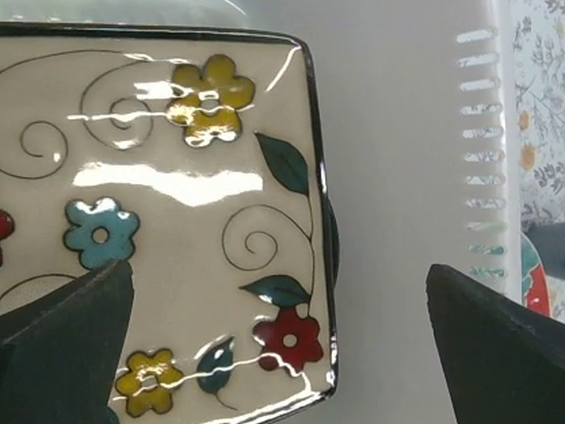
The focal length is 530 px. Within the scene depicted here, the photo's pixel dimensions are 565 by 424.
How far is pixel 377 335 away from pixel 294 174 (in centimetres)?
10.9

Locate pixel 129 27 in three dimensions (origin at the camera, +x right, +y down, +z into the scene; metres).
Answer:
(-0.072, -0.087, 0.249)

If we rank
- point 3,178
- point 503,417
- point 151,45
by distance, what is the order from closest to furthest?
point 503,417 → point 3,178 → point 151,45

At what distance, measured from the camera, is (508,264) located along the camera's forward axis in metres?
0.263

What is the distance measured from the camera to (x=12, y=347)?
0.086 meters

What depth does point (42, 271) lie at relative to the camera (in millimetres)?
243

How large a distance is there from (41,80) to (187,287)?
121mm

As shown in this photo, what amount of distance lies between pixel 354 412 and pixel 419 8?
23.3cm

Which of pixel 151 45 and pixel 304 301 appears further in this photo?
pixel 304 301

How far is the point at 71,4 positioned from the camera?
10.45 inches

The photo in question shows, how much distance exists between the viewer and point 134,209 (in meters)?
0.261

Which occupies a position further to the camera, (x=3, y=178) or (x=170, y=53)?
(x=170, y=53)

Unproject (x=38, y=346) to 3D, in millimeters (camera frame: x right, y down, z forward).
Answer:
(-43, 24, 93)

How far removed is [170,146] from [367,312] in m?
0.153

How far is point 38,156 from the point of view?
9.41 inches

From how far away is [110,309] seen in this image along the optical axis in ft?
0.432

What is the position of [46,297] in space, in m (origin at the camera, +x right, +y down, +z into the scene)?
(-0.051, 0.018, 0.114)

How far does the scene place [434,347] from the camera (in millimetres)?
291

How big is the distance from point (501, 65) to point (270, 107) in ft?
0.385

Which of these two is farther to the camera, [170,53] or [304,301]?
[304,301]

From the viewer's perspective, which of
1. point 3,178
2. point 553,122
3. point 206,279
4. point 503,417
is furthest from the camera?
point 553,122

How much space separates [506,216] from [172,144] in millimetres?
169

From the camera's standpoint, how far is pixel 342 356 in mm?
339
